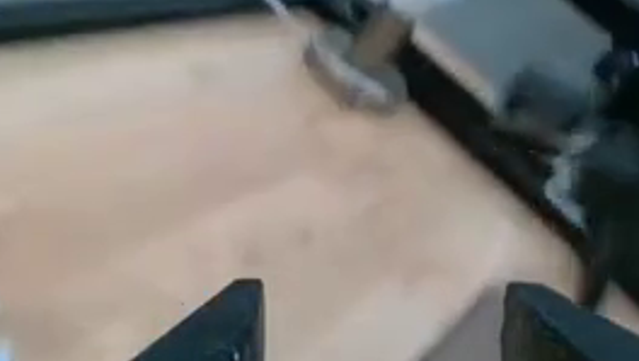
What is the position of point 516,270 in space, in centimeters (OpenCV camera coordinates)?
(15.0, 6.8, 60.0)

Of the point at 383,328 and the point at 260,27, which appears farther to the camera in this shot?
the point at 260,27

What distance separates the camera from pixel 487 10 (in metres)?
3.506

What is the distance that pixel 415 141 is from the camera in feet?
2.195

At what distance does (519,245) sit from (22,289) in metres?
0.406

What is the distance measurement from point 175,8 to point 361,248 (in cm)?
23.9

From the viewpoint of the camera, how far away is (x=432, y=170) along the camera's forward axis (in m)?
0.644

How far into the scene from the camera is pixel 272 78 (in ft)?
2.019

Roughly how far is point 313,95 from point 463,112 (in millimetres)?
169

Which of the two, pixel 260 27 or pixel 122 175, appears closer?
pixel 122 175

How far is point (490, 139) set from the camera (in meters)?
0.721

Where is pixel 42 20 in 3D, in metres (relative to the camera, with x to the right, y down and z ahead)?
(-0.174, -0.101, 0.487)

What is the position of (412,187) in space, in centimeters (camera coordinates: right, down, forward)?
(7.2, 0.5, 60.7)

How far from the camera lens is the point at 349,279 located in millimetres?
486

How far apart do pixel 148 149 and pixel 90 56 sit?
0.085m

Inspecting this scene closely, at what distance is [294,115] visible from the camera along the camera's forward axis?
1.945 ft

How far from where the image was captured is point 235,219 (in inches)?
18.48

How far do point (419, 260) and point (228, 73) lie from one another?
0.198 meters

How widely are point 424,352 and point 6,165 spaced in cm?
26.1

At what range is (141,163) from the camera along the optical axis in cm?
46.0
